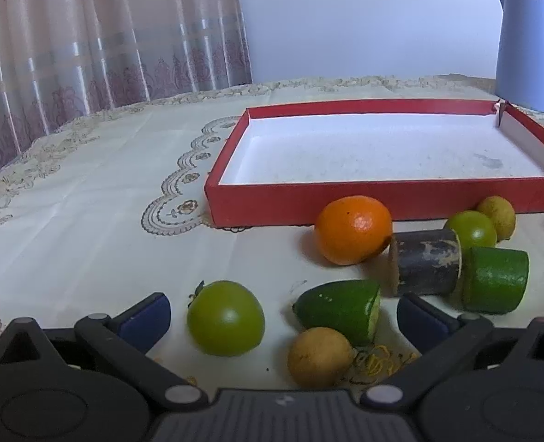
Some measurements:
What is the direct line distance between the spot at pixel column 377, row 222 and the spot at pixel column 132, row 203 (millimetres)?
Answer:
221
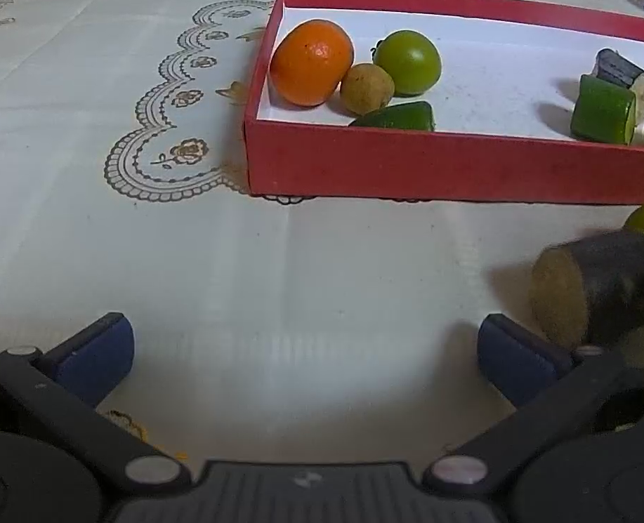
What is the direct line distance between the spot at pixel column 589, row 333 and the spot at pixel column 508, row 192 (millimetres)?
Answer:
86
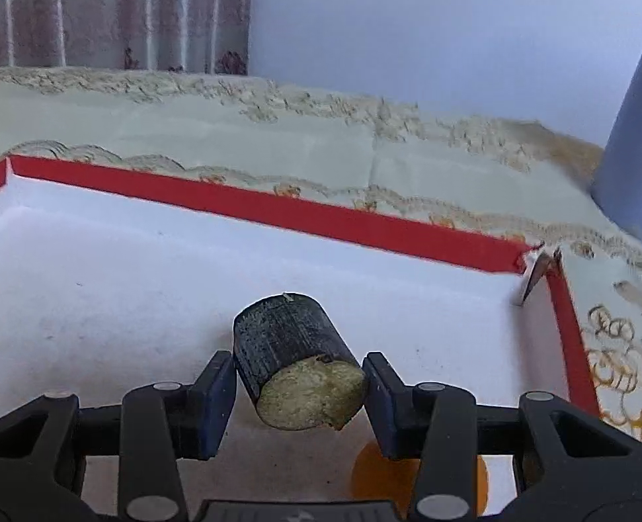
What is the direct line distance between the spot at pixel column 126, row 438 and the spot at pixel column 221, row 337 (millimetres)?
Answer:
138
